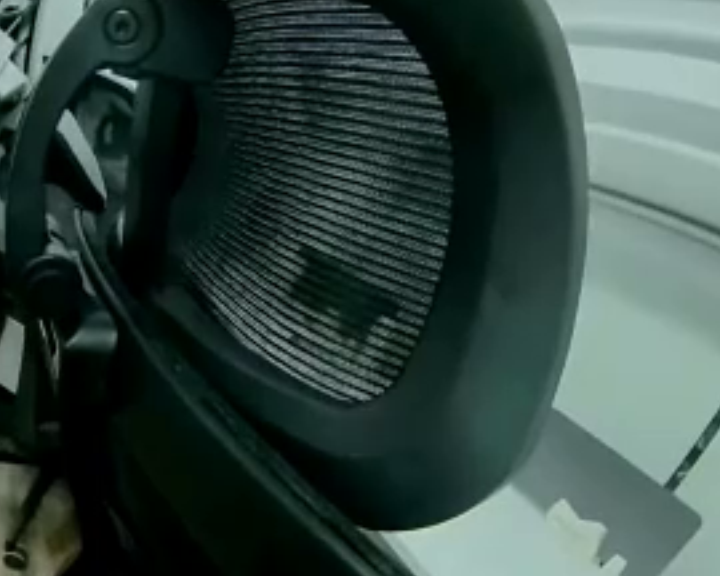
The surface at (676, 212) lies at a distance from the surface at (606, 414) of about twenty-nine inches.
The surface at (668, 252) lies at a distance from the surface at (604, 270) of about nine inches.
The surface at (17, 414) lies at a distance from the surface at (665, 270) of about seventy-one inches.
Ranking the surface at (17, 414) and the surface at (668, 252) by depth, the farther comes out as the surface at (668, 252).
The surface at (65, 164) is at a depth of eleven inches.
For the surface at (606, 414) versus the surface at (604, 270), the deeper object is the surface at (604, 270).
